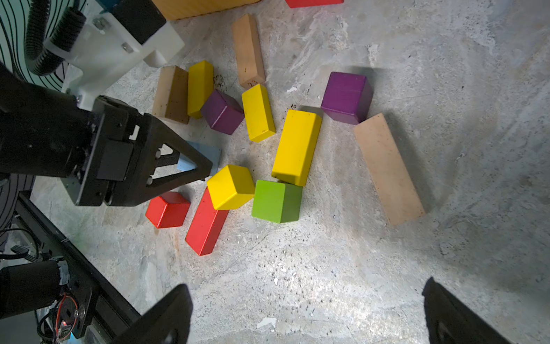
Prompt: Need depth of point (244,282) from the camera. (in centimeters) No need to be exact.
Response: 24 cm from the camera.

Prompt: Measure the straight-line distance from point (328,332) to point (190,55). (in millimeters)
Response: About 333 mm, straight-line.

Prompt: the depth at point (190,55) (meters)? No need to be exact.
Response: Approximately 0.32 m.

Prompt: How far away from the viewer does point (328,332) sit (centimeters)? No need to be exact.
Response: The depth is 19 cm.

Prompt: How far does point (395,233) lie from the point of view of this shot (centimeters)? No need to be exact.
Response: It's roughly 17 cm from the lens.

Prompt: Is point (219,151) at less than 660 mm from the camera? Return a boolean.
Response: True

